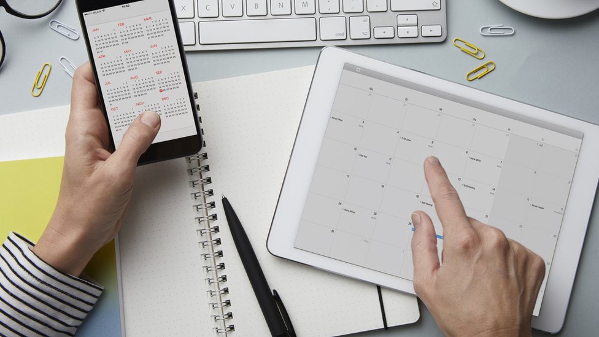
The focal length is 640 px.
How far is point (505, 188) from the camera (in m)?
0.501
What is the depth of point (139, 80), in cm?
47.7
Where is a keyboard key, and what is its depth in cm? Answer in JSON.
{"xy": [257, 31], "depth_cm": 51.4}
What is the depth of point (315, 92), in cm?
50.2
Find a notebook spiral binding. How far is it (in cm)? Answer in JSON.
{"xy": [210, 240], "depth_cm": 49.8}
